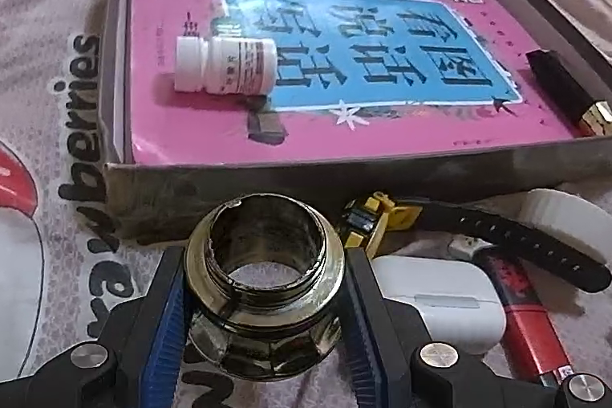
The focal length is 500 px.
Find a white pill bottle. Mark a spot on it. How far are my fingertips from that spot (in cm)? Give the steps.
Where the fingertips would meet: pixel (269, 263), depth ≈ 13.1 cm
White pill bottle: pixel (226, 63), depth ≈ 22.2 cm
Forward = object depth − fingertip depth = 22.2 − 13.1 = 9.1 cm
Right of the fingertips ≈ -1.9 cm
Down from the fingertips ≈ -6.7 cm
Straight-line distance = √(forward² + right² + down²) = √(9.1² + (-1.9)² + (-6.7)²) = 11.5 cm
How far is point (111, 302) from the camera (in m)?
0.158
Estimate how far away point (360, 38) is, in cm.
29.3
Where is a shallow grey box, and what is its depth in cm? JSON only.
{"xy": [155, 204], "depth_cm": 17.4}
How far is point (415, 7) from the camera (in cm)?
33.9
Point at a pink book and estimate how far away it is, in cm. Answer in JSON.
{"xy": [391, 63], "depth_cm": 27.9}
